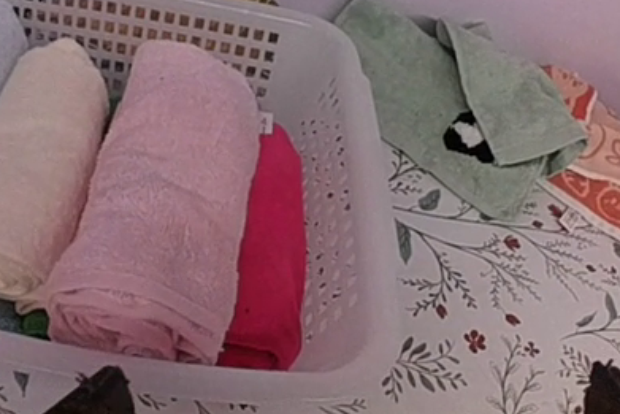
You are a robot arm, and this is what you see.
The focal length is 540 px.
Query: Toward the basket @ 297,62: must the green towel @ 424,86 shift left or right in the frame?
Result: Left
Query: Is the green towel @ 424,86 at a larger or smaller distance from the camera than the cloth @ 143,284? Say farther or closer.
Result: Farther
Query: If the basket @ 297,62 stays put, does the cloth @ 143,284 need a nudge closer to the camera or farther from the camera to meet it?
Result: Farther
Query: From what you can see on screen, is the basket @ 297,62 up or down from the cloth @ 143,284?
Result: Up
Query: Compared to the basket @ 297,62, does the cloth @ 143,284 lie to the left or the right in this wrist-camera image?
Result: Left
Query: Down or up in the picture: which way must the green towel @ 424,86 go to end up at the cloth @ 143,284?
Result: Down
